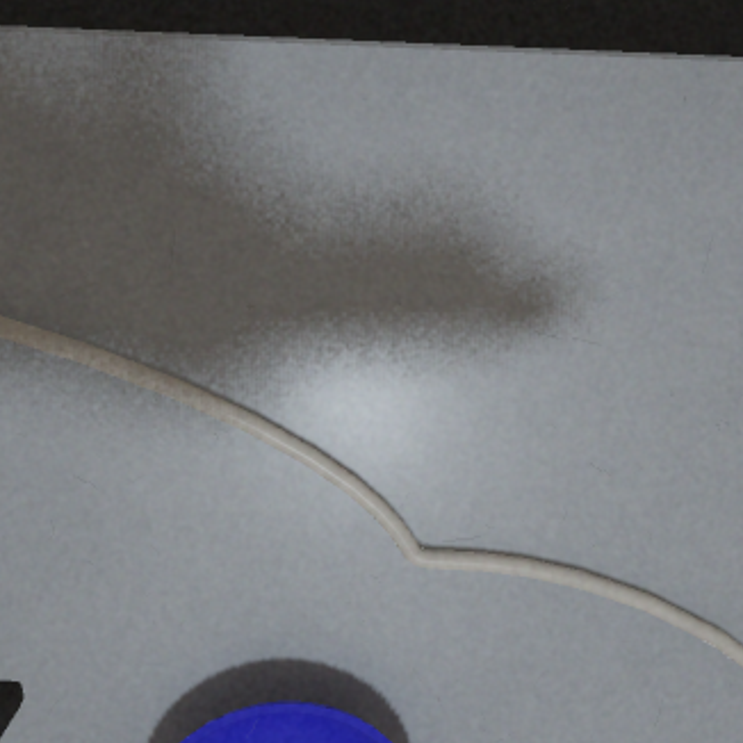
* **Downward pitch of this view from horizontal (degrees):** 79°
